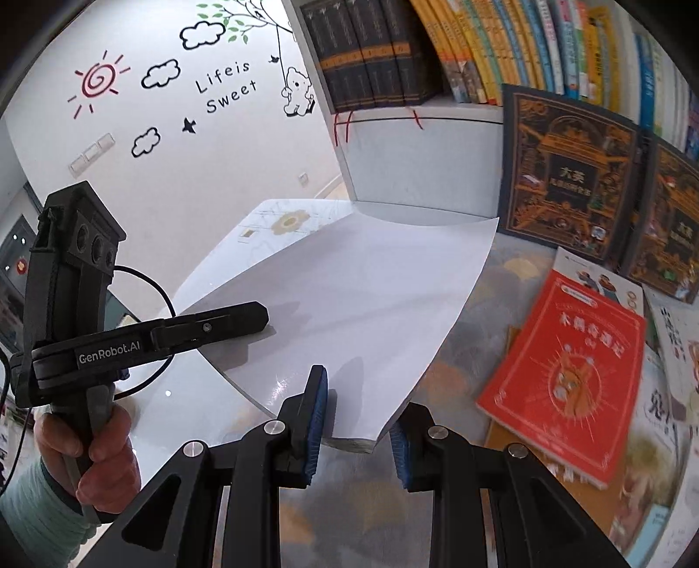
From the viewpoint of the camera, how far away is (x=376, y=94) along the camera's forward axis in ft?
1.080

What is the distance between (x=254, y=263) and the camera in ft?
1.571

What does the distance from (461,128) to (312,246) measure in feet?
0.953

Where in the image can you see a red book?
(563,372)

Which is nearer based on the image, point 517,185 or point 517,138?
point 517,138

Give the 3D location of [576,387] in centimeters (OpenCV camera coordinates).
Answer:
(21.9, 7.7, 18.8)

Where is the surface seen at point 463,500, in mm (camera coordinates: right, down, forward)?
(27, 46, 49)

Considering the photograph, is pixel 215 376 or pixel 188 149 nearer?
pixel 215 376

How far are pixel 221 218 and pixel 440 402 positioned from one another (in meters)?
1.559

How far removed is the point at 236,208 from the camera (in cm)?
145.5

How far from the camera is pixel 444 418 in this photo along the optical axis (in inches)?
9.07

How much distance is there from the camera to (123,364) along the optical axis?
0.081 m

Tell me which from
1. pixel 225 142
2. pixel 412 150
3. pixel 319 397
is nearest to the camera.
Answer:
pixel 319 397

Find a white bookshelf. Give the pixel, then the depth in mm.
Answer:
(393, 148), 389 mm

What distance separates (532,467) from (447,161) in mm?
428

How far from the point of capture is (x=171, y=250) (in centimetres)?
117.2

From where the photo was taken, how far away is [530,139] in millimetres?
239

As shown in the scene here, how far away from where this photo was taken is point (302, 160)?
1796 millimetres

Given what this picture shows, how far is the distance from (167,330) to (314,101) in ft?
7.482
